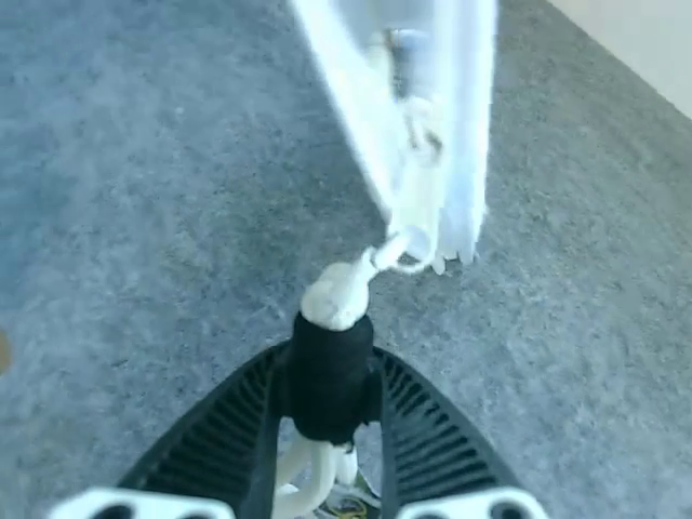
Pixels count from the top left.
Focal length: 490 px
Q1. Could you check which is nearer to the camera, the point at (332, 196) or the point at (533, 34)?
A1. The point at (332, 196)

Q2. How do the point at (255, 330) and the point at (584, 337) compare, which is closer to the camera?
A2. The point at (255, 330)

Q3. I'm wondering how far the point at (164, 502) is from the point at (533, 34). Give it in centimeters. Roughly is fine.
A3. 46 centimetres

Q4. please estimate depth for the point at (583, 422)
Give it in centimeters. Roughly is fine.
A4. 25 centimetres

